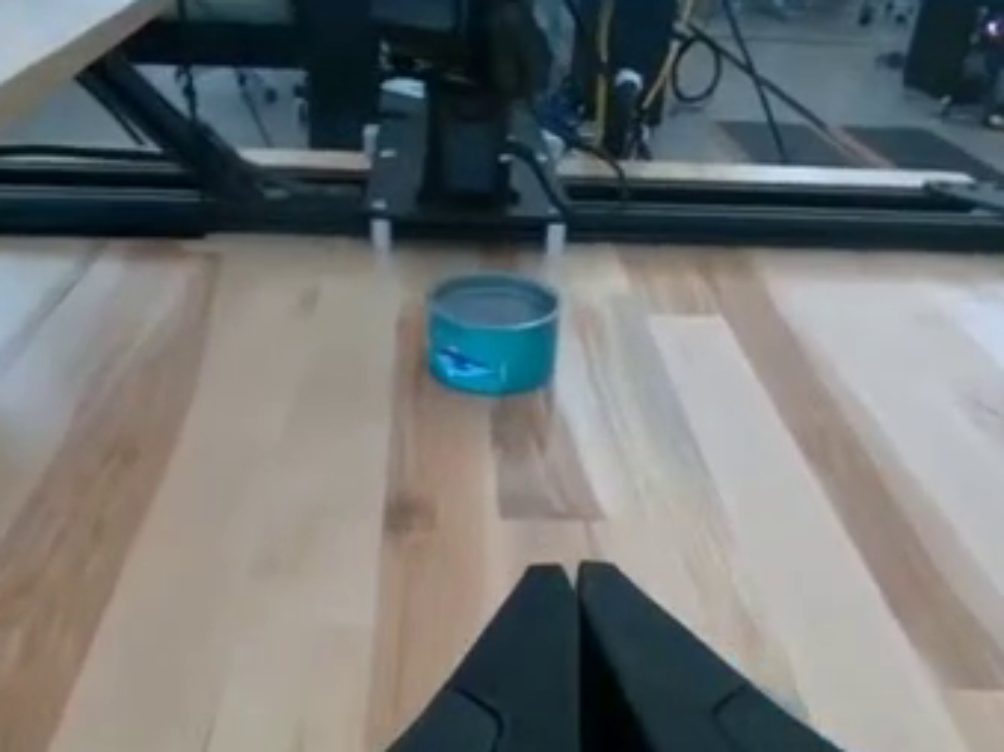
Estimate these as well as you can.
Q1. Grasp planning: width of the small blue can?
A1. 60 millimetres

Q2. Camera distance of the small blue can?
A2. 459 millimetres

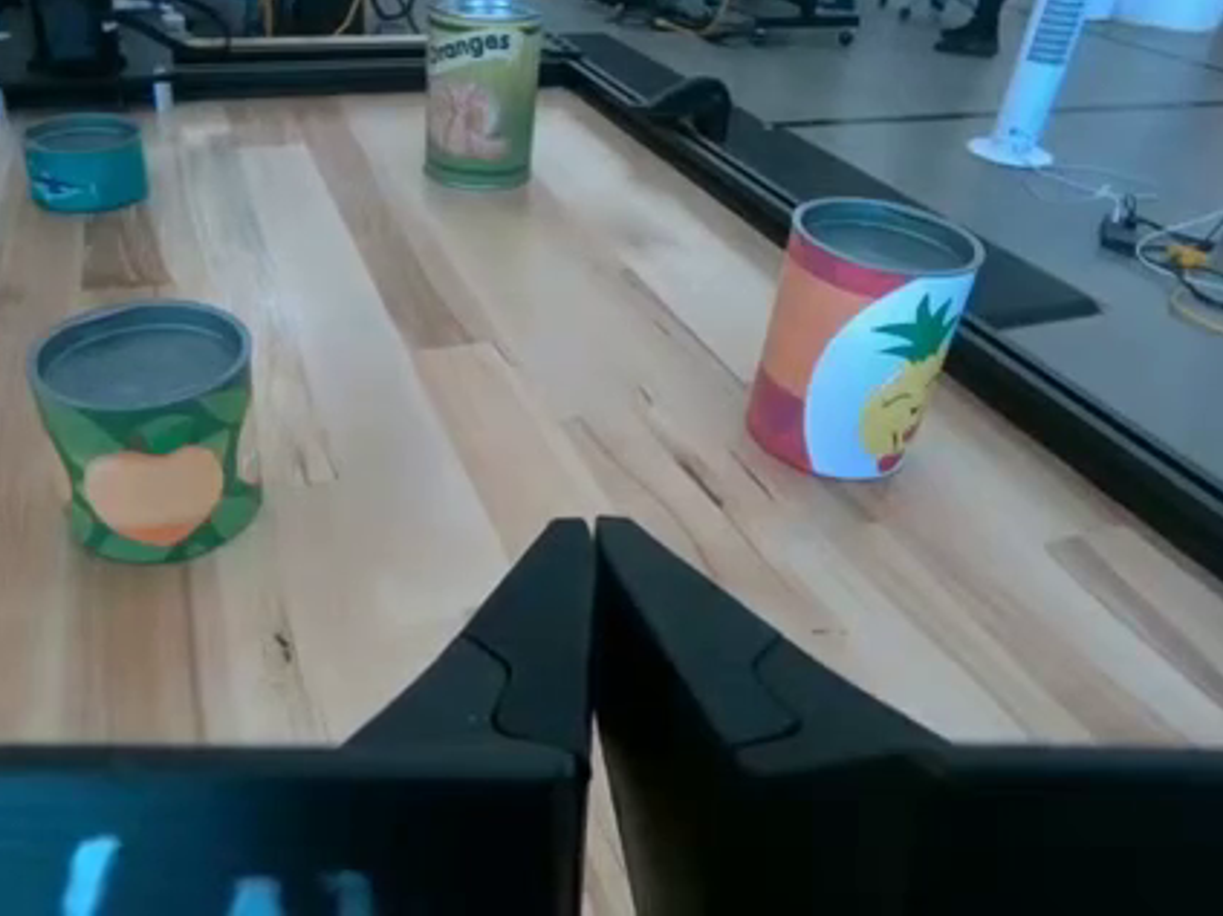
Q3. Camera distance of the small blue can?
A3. 496 millimetres

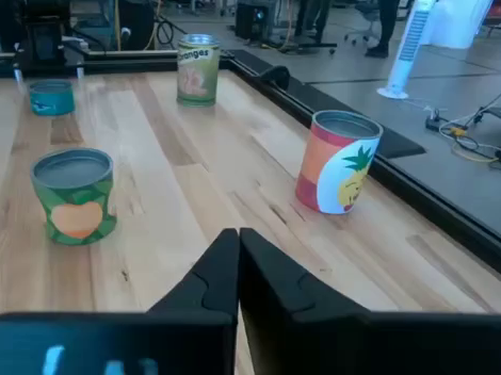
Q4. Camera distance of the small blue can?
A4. 496 millimetres

